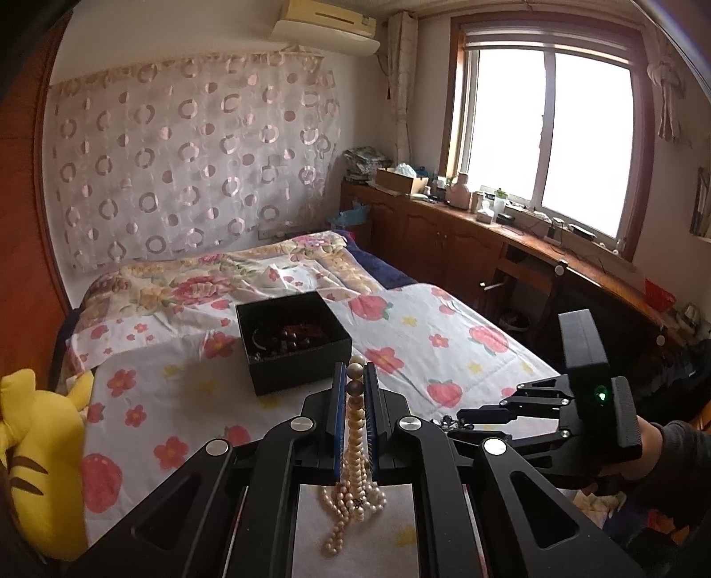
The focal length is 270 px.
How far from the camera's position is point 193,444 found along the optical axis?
229 millimetres

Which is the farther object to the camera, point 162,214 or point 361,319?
point 162,214

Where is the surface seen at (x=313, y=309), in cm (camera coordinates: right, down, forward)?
(-6.4, 1.0, 41.8)

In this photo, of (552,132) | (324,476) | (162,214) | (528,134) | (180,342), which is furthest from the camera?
(162,214)

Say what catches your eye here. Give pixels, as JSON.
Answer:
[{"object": "pearl necklace", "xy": [353, 467]}]

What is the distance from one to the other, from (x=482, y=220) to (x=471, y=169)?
0.706m

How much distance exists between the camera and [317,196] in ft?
7.039

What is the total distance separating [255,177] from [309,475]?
6.992 feet

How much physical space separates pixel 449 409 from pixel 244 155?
6.667 ft

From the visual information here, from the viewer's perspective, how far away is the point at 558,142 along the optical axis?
1142 millimetres

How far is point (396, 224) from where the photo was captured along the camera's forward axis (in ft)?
6.108

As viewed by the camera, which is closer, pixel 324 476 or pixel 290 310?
pixel 324 476

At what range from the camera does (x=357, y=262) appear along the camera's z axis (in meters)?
1.302

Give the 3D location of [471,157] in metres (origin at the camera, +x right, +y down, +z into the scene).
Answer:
(0.905, -1.126, 1.772)

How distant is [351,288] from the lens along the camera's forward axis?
1.086 metres

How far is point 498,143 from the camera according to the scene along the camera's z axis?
5.050ft

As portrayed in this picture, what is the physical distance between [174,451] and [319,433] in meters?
0.262

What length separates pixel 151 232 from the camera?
1513 mm
